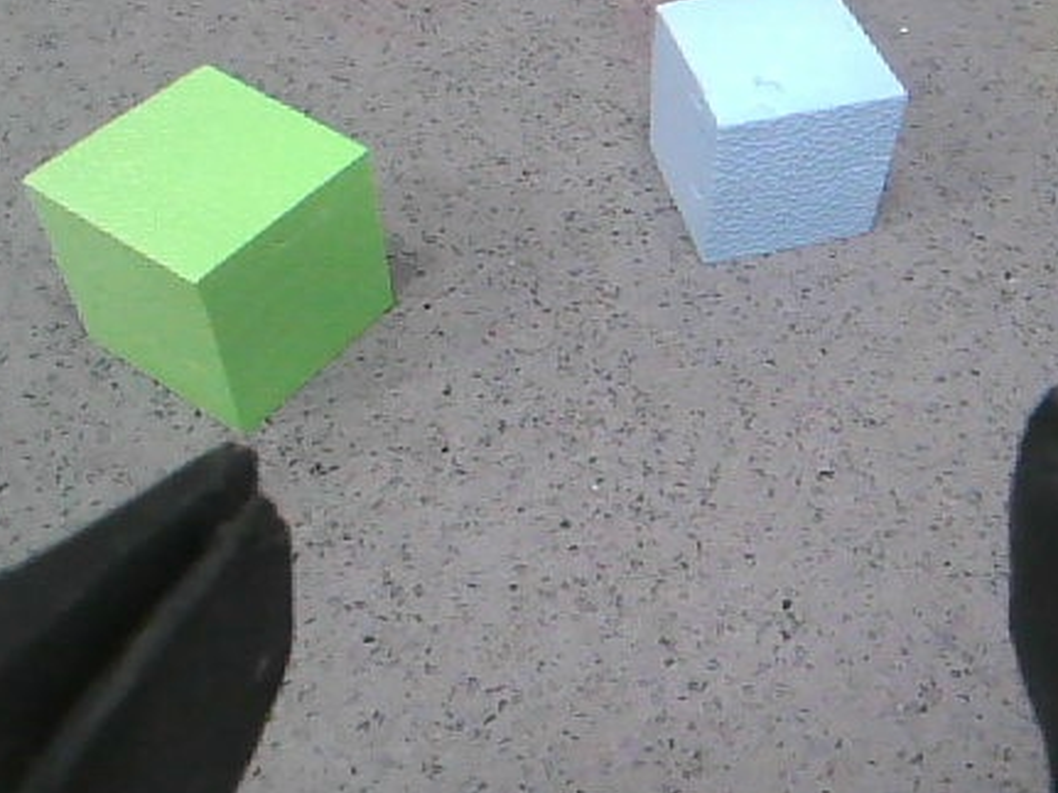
Q: When the bright green foam cube at [212, 219] is dragged toward the photo's centre, which side of it leads, right or left?
A: Right.
Q: To push the bright green foam cube at [212, 219] off the farther of the photo's left and right edges, which side of it do I poke, right or left?
A: Left.
